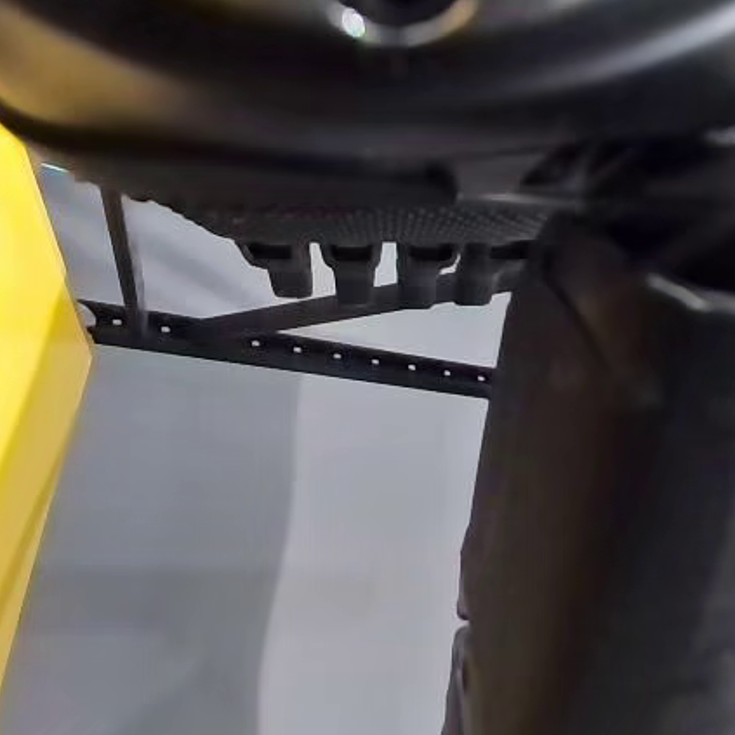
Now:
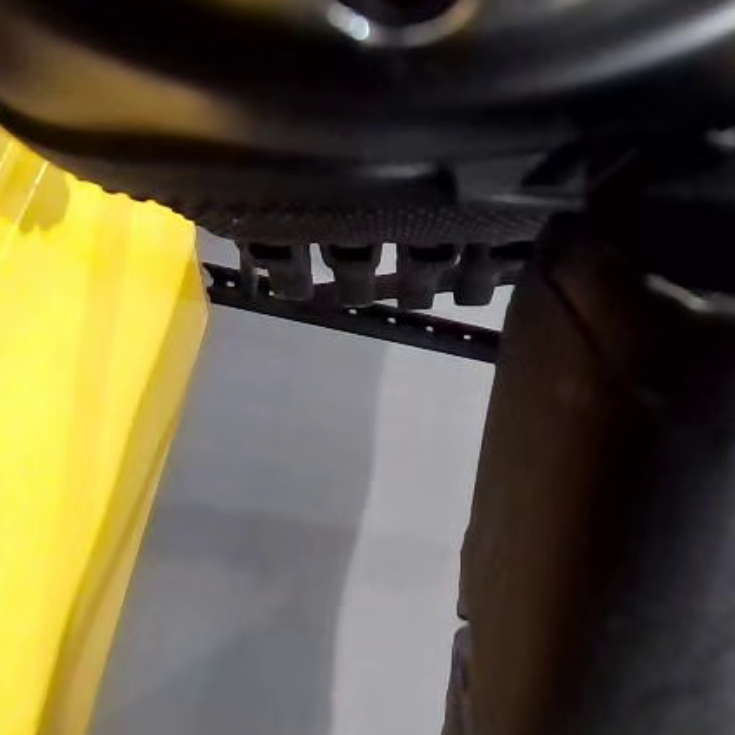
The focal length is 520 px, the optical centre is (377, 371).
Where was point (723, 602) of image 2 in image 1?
on the gripper
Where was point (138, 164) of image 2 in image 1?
on the gripper
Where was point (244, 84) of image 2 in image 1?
on the gripper
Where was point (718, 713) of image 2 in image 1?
on the gripper
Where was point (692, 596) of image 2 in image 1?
on the gripper
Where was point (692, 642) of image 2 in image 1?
on the gripper
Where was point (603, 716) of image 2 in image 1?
on the gripper
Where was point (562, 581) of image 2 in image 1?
on the gripper
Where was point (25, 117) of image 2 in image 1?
on the gripper
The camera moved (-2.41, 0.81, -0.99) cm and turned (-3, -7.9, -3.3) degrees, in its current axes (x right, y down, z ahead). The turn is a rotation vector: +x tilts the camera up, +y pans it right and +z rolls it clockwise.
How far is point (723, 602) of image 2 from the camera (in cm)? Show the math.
Match in image 1: it moves with the camera, so can't triangulate
Estimated depth: about 4.5 cm
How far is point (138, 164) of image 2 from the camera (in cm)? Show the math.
Match in image 1: it moves with the camera, so can't triangulate
Estimated depth: about 5.4 cm
